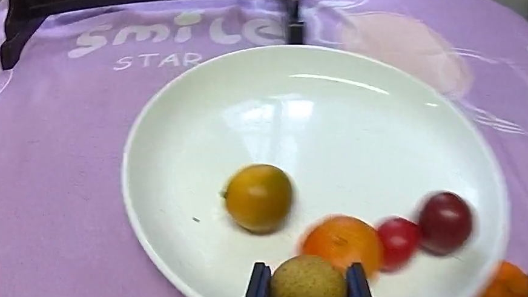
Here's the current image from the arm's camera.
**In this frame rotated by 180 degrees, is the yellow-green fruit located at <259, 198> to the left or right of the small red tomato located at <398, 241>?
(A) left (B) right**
(B) right

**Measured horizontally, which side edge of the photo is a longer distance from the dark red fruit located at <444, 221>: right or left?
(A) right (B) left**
(B) left

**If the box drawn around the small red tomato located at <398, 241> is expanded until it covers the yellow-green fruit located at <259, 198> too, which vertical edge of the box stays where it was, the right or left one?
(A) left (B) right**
(B) right

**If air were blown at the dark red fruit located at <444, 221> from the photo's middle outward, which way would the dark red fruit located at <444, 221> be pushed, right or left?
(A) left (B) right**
(B) right

